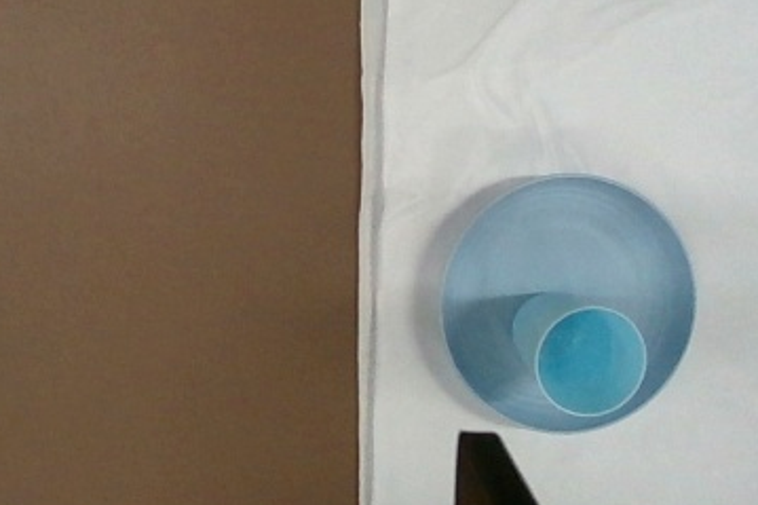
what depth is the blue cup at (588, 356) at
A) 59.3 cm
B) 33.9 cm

A

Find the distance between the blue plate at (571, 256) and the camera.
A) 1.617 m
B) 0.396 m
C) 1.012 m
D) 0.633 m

D

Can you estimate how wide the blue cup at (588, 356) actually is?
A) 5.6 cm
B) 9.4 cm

B

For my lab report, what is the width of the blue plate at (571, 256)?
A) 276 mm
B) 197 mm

B

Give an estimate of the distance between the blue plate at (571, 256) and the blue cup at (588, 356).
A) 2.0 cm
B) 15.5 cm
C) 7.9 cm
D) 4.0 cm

C

